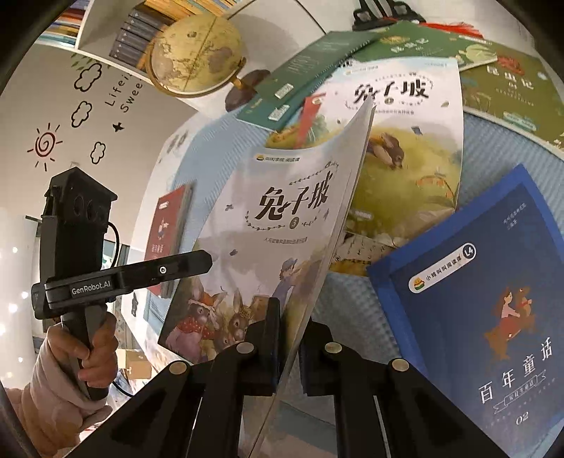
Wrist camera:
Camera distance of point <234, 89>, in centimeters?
41.8 cm

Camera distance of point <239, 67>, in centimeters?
34.7 cm

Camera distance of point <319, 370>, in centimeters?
6.9 cm

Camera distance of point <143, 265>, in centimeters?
12.4 cm

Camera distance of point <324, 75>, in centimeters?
23.4 cm

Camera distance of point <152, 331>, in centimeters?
40.2 cm

